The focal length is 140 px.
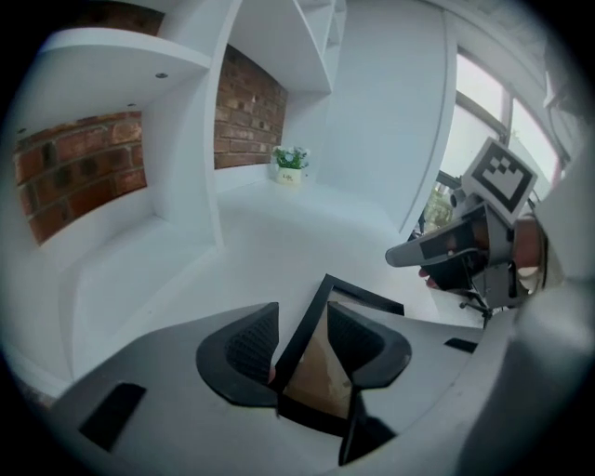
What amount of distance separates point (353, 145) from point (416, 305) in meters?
0.782

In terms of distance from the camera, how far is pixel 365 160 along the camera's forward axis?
68.5 centimetres

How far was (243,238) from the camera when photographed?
0.782 feet

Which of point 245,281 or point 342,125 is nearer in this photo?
point 245,281

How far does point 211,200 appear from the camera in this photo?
0.536 ft

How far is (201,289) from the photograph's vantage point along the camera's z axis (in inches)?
5.55

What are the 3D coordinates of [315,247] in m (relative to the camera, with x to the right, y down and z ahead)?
(0.026, 0.019, 0.252)

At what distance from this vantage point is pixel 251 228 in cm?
26.9

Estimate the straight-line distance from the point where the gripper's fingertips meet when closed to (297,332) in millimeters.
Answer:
38

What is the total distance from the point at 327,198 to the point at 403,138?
77.4cm

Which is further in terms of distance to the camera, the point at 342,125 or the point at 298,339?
the point at 342,125

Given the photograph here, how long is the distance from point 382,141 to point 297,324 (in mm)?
1093

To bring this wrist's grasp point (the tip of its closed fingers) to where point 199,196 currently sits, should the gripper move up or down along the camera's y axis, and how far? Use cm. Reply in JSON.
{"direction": "up", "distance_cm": 10.8}

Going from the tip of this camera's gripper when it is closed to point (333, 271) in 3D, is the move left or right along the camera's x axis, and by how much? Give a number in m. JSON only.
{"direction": "right", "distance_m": 0.041}

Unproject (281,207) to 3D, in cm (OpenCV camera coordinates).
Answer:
(-5.5, -8.2, 38.0)

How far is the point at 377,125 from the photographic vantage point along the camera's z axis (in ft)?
2.096

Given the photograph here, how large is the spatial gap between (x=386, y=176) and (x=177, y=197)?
1112 millimetres

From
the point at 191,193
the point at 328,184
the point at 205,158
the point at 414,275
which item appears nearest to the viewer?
the point at 205,158

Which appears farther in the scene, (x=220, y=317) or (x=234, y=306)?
(x=234, y=306)

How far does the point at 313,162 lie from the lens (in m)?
0.729

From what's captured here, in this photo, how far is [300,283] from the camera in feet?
0.590

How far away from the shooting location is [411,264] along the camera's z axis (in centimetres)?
13.9

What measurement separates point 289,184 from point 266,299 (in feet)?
1.901

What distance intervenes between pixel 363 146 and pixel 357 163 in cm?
9.7

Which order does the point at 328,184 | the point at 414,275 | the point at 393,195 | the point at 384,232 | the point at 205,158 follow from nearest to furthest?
the point at 205,158 < the point at 414,275 < the point at 384,232 < the point at 328,184 < the point at 393,195

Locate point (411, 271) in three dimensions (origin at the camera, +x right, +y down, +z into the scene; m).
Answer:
(0.222, 0.068, 0.237)

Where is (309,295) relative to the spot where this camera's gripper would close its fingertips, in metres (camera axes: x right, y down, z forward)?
(0.002, 0.018, 0.055)
